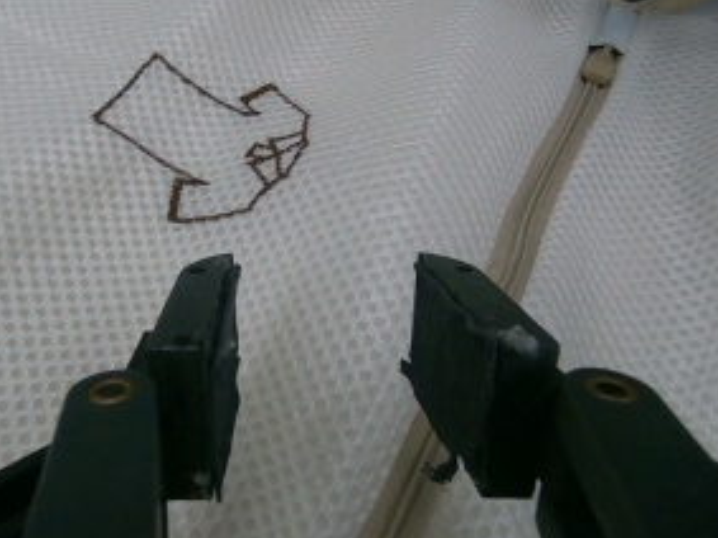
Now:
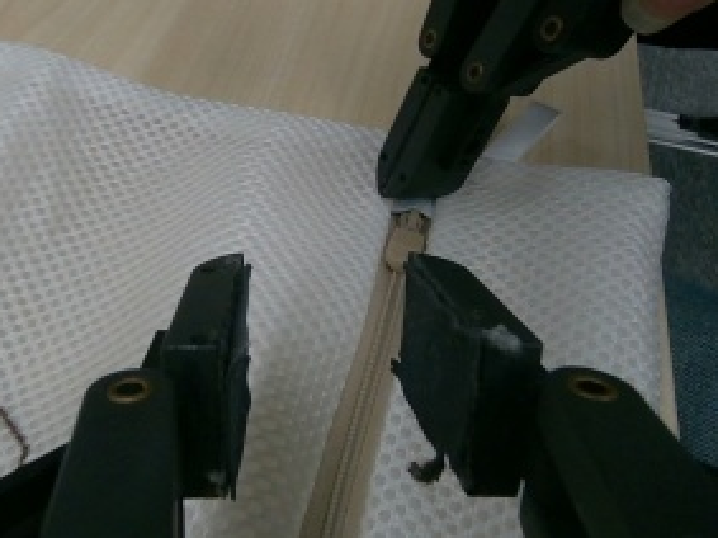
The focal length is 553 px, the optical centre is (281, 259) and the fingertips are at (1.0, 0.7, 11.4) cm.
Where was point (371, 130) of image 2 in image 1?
out of view
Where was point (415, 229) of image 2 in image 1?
[607, 59]
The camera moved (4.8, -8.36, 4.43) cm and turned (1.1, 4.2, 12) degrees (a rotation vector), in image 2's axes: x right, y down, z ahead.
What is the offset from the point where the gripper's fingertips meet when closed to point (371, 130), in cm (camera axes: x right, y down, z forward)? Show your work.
In image 1: out of view, so can't triangulate
Estimated depth ≈ 19.3 cm
Right of the camera = (x - centre x) × depth / focal length = (371 - 281) × 19.3 / 553 = 3.1 cm
Down from the camera = (y - centre y) × depth / focal length = (130 - 259) × 19.3 / 553 = -4.5 cm
From the fingertips = (right, down, depth) - fingertips = (3.1, -4.5, 19.3) - (1.0, 0.7, 11.4) = (2.1, -5.2, 7.9) cm
If I closed now, would that point be between the fingertips? no
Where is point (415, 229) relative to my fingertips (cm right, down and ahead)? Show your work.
In image 1: (607, 59)
Lens distortion: small
With the camera's turn undone = (607, 59) rotated by (-1.1, -4.2, -12) degrees = (508, 21)
Shift in y = 21 - 229 = -208 px
Pixels from centre = 21 - 259 = -238 px
Depth = (focal length × move down - pixels from centre × move ahead) / shift = (553 × (-8.36) - (-238) × 4.43) / (-208) = (-4623.08 - (-1054.34)) / (-208) = -3568.74 / (-208) = 17.2 cm
Right of the camera = (x - centre x) × depth / focal length = (415 - 281) × 17.2 / 553 = 4.2 cm
Down from the camera = (y - centre y) × depth / focal length = (229 - 259) × 17.2 / 553 = -0.9 cm
From the fingertips = (right, down, depth) - fingertips = (4.2, -0.9, 17.2) - (1.0, 0.7, 11.4) = (3.2, -1.6, 5.8) cm
If I closed now, would that point be between the fingertips? no
